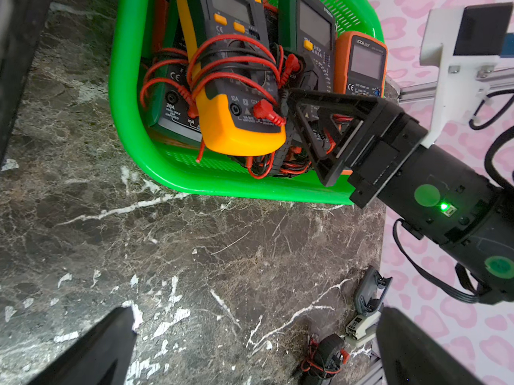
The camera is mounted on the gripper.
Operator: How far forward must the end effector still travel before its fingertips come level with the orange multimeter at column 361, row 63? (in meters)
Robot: 0.300 meters
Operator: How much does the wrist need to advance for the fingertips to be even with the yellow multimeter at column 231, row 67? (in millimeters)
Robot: 119 millimeters
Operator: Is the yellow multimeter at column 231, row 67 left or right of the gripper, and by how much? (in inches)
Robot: left by 0.6 inches
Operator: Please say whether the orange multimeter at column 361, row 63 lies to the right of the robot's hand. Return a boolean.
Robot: true
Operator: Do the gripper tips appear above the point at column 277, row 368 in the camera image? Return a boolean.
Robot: true
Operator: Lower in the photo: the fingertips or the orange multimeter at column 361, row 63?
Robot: the fingertips
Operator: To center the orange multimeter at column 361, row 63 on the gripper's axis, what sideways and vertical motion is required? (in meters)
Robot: right by 0.139 meters; up by 0.061 meters
